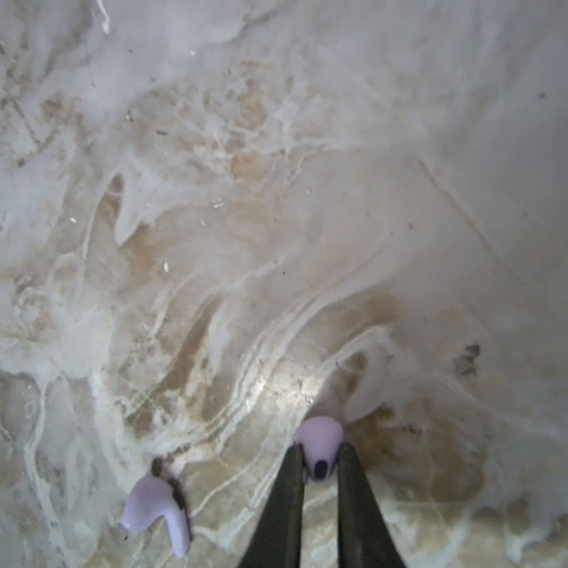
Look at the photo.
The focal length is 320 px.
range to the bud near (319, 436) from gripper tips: 0.3in
